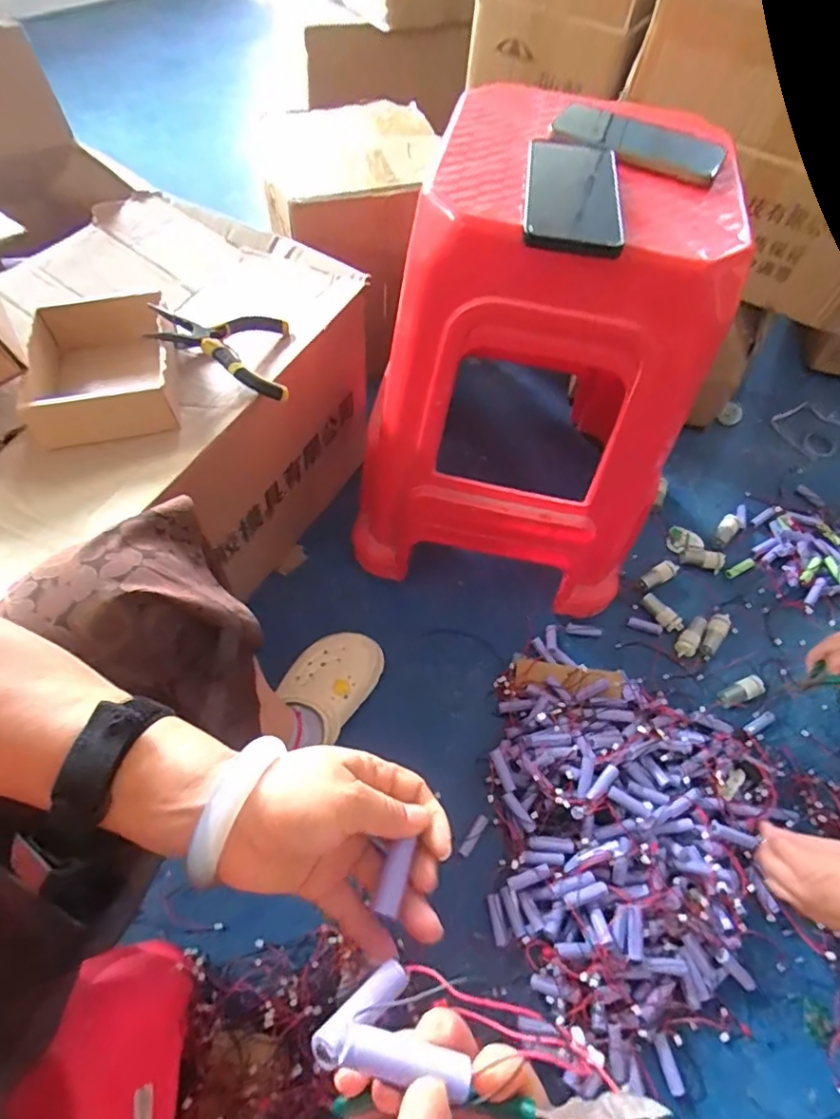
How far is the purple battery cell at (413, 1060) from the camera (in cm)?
21.4
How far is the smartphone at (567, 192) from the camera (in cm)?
48.4
